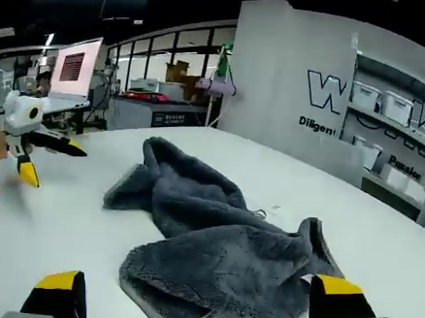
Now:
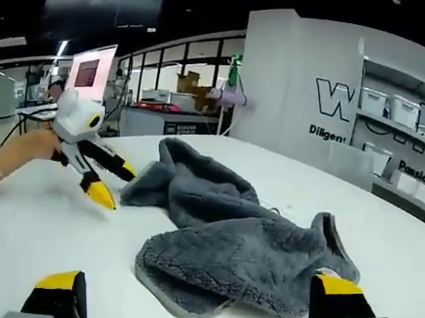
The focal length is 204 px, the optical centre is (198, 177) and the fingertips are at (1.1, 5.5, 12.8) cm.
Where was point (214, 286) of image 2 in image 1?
[197, 299]
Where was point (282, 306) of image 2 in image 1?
out of view
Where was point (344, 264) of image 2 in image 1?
[330, 269]
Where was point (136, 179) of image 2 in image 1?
[119, 184]
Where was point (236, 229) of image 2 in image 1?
[219, 239]
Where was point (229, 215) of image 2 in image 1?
[213, 223]
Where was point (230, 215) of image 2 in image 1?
[214, 223]
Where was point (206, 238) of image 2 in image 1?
[189, 249]
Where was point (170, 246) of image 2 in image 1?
[153, 259]
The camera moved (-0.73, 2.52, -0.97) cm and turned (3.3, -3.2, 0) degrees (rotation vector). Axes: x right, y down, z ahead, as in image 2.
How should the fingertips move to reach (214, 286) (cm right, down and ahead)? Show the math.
Same point in image 1: (197, 299)
Lens distortion: too large to triangulate
Estimated depth ≈ 17.8 cm
Right of the camera ≈ 1.6 cm
Down from the camera ≈ 10.6 cm
From the fingertips = (right, down, depth) − fingertips = (1.6, 10.6, 17.8) − (1.1, 5.5, 12.8) = (0.5, 5.1, 5.0) cm
Would the fingertips close on that exact spot? no
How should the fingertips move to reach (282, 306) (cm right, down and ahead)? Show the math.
Same point in image 1: out of view, so can't triangulate
Estimated depth ≈ 16.5 cm
Right of the camera ≈ 8.6 cm
Down from the camera ≈ 13.2 cm
From the fingertips = (right, down, depth) − fingertips = (8.6, 13.2, 16.5) − (1.1, 5.5, 12.8) = (7.5, 7.7, 3.7) cm
Would the fingertips close on that exact spot? no
